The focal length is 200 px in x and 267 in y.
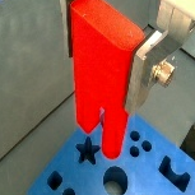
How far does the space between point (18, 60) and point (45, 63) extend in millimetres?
60

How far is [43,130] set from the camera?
446mm

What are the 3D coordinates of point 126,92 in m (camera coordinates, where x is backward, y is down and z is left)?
(-0.140, -0.003, -0.020)

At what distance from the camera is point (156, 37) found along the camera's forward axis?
0.12m

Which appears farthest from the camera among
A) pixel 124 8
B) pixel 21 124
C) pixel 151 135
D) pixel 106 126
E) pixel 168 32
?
pixel 124 8

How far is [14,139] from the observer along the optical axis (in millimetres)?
416

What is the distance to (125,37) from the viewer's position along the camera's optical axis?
12.5 centimetres

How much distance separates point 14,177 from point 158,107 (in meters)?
0.35

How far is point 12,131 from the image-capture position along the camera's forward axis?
16.27 inches

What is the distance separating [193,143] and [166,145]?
0.06m

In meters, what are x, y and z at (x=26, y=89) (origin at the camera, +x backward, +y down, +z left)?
(-0.431, -0.012, 0.156)

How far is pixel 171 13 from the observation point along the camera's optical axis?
9.8cm

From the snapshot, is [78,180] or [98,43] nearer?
[98,43]

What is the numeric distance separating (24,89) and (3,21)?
0.11m

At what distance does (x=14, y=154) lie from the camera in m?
0.41

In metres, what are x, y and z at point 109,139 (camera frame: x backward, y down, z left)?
(-0.177, 0.028, -0.010)

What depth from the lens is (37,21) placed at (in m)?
0.44

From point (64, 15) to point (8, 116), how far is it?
0.32 meters

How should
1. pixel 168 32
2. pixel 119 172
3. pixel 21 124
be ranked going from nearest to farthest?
pixel 168 32 → pixel 119 172 → pixel 21 124

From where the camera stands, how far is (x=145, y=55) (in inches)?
4.49

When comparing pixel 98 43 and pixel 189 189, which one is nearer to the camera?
pixel 98 43

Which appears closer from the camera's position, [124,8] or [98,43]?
[98,43]

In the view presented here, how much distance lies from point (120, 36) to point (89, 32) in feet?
0.07
